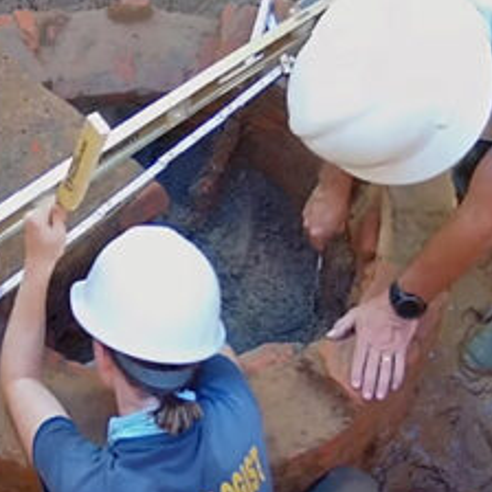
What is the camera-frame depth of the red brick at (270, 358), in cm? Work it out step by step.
Edge pixels: (241, 368), (297, 345)
Actual size parallel to the image plane ≈ 15.0 cm
Size in the image = √((297 - 241)² + (368 - 345)²) = 61 px
Focal length ≈ 1180 px
Distance = focal length × actual size / size in the image = 1180 × 15.0 / 61 = 290.2 cm
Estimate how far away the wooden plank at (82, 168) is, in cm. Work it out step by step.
Edge pixels: (101, 115), (64, 211)
Actual size parallel to the image plane ≈ 20.5 cm
Size in the image = √((101 - 64)² + (211 - 115)²) = 103 px
Distance = focal length × actual size / size in the image = 1180 × 20.5 / 103 = 234.9 cm
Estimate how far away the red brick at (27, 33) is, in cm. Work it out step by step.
Edge pixels: (17, 9), (37, 51)
Actual size parallel to the image plane ≈ 13.7 cm
Size in the image = √((37 - 17)² + (51 - 9)²) = 47 px
Distance = focal length × actual size / size in the image = 1180 × 13.7 / 47 = 344.0 cm
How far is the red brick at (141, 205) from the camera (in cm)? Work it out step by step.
Edge pixels: (122, 226), (166, 190)
Actual size parallel to the image plane ≈ 15.5 cm
Size in the image = √((166 - 122)² + (226 - 190)²) = 57 px
Distance = focal length × actual size / size in the image = 1180 × 15.5 / 57 = 320.9 cm
